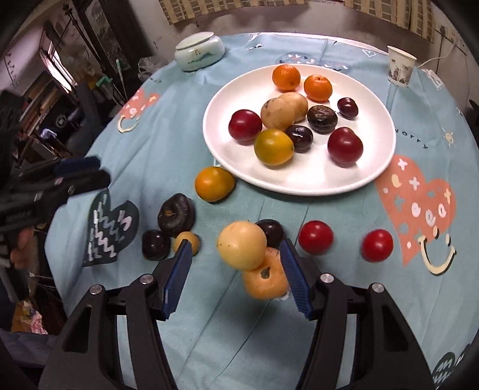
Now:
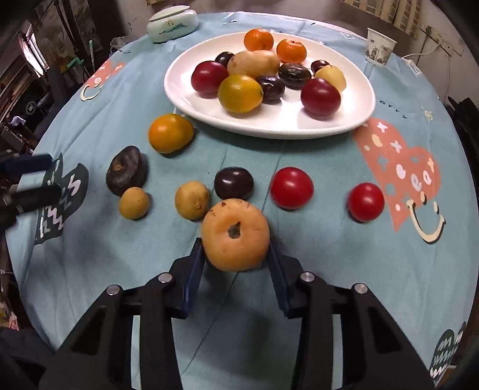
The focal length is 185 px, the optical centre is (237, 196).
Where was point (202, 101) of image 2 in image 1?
[240, 149]
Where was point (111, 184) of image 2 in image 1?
[164, 228]
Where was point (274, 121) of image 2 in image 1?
[304, 173]
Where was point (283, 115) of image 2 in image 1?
[311, 166]
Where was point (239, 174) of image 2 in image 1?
[272, 227]
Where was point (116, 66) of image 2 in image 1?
[149, 97]
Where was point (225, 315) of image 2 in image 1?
[257, 332]
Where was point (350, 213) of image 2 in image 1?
[363, 255]
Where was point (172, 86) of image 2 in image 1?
[210, 133]
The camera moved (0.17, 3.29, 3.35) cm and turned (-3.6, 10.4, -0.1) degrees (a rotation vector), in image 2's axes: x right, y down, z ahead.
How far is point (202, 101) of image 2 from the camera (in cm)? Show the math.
Same point in image 1: (240, 149)
Lens distortion: too large to triangulate
Estimated depth ~ 18.1 cm
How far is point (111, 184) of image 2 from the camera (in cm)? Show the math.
Same point in image 1: (164, 228)
Lens distortion: too large to triangulate
Estimated depth ~ 14.0 cm
